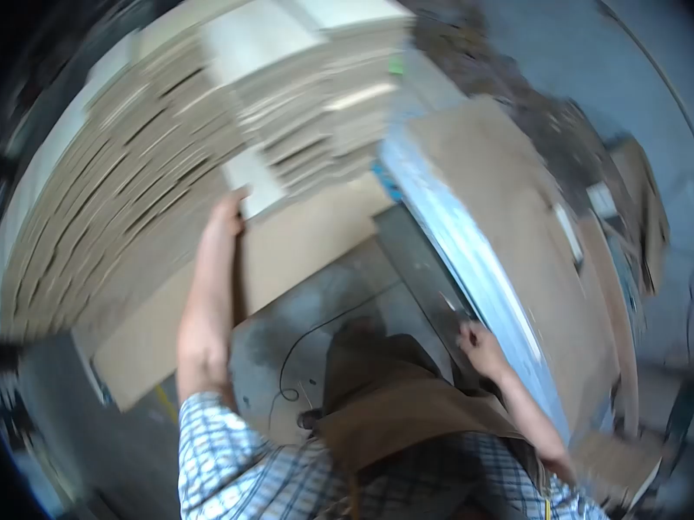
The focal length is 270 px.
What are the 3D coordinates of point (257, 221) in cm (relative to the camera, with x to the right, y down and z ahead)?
(-20.8, -8.9, 59.1)

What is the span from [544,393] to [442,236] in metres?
0.597

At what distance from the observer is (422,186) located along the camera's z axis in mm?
620

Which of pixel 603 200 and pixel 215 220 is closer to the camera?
pixel 215 220

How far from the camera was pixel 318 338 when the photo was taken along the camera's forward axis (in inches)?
55.75

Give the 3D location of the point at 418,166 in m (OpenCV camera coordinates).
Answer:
(0.177, -0.237, 0.622)

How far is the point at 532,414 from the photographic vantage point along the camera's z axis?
340mm

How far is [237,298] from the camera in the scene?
58.1 centimetres

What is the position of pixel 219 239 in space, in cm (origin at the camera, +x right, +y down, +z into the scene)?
(-21.9, -3.7, 41.9)

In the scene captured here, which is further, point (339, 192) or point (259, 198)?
point (339, 192)

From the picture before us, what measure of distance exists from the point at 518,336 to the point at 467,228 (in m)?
0.330

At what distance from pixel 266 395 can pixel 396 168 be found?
1.396m

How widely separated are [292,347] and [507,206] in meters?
1.254

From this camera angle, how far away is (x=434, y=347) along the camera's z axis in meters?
1.375

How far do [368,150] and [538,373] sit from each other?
0.762 m

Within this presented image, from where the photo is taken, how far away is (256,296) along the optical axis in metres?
0.580

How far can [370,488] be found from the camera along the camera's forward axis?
6.18 inches

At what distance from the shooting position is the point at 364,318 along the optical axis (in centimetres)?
145.7

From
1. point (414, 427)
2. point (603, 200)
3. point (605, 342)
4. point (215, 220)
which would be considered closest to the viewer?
point (414, 427)

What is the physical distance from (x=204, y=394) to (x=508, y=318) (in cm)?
68.5

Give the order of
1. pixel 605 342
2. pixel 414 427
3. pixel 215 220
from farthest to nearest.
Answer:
pixel 605 342
pixel 215 220
pixel 414 427

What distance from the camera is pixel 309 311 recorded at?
4.633 ft
